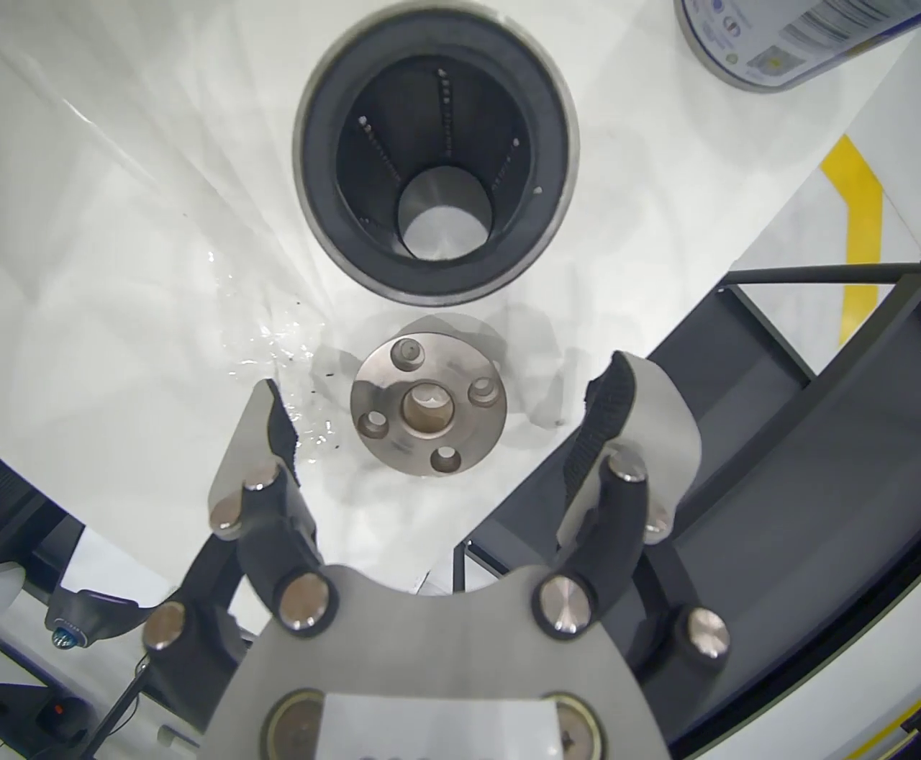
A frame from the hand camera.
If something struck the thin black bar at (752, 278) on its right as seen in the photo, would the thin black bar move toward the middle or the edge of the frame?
the middle
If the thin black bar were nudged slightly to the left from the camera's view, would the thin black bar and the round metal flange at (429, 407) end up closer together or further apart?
closer together
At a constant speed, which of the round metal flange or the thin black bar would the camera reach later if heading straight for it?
the thin black bar
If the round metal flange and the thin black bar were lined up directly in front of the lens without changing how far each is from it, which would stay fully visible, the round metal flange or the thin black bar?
the round metal flange
